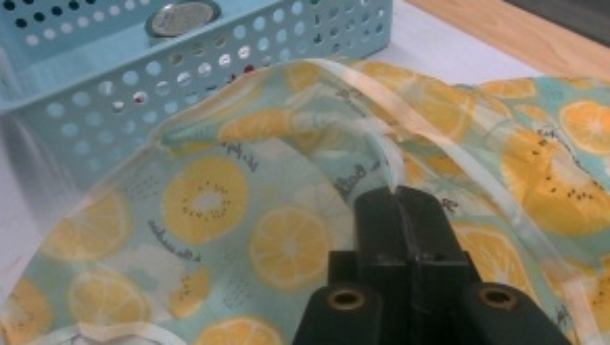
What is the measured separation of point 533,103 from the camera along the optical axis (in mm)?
314

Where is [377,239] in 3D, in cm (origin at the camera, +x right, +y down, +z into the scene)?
(1.4, 1.3, 8.8)

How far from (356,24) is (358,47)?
0.022 metres

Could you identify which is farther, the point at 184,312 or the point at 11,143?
the point at 11,143

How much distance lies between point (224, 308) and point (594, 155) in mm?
248

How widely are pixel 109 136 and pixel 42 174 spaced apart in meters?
0.080

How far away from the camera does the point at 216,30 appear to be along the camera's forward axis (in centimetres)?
29.9

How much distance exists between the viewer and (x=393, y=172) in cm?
14.1

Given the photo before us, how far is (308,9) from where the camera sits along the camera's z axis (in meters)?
0.329

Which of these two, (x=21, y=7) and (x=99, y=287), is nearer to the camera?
(x=99, y=287)

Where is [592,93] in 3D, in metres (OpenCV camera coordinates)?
(0.207, -0.058, 0.310)

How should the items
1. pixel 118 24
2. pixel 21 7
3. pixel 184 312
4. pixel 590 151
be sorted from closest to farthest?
pixel 184 312 → pixel 590 151 → pixel 21 7 → pixel 118 24

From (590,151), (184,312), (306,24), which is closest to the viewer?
(184,312)

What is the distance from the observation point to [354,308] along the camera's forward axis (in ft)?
0.226

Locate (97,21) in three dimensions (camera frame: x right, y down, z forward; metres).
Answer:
(-0.193, -0.140, 0.456)

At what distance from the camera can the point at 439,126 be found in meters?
0.193

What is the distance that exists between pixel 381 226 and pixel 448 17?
41.9cm

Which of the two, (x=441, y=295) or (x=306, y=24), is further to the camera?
(x=306, y=24)

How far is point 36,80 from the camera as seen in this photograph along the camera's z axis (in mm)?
426

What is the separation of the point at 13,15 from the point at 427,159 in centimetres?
40.1

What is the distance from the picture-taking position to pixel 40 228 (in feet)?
1.025

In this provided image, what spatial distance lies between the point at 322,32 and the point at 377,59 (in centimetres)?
6.6

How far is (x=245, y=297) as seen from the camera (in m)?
0.235
